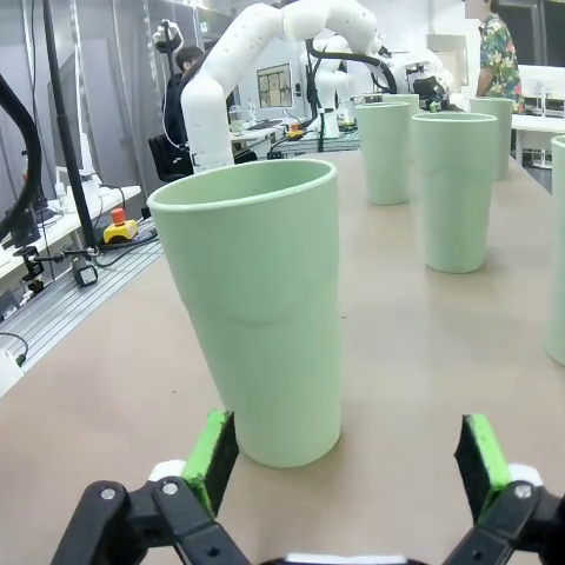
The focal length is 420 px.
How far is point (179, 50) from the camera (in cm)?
244.1
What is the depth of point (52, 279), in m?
0.954
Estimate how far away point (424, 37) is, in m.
4.797
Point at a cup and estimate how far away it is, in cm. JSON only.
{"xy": [247, 232], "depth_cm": 15.9}
